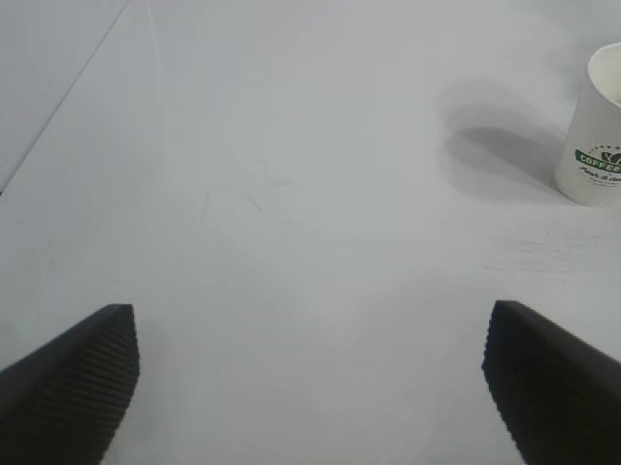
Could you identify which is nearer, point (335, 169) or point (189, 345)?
point (189, 345)

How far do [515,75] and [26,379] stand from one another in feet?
1.82

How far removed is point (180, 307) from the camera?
402mm

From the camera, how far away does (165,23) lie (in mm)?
617

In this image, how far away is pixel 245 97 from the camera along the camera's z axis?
537 millimetres

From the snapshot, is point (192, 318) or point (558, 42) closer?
point (192, 318)

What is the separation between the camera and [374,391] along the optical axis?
35.7 centimetres

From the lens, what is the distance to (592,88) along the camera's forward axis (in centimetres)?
35.7

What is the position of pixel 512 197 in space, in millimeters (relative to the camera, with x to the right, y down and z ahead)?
(175, -20, 448)

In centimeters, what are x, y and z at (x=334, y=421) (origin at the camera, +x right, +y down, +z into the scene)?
(1.2, 14.0, 34.7)

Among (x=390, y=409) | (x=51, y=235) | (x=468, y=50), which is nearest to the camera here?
(x=390, y=409)

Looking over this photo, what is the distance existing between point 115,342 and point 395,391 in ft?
0.93

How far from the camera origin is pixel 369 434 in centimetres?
34.1

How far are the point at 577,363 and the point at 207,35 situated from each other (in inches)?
23.40

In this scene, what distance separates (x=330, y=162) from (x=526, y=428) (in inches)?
15.33

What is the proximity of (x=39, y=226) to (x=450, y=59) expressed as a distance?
1.478 ft

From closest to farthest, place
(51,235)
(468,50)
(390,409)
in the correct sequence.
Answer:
1. (390,409)
2. (51,235)
3. (468,50)

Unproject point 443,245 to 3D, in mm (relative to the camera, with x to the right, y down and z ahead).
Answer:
(108, 22, 423)

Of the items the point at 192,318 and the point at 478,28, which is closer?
the point at 192,318

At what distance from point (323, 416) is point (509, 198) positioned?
0.817 feet

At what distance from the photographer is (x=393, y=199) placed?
1.487ft

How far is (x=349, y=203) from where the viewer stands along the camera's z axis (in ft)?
1.48

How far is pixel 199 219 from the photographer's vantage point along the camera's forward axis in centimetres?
44.9
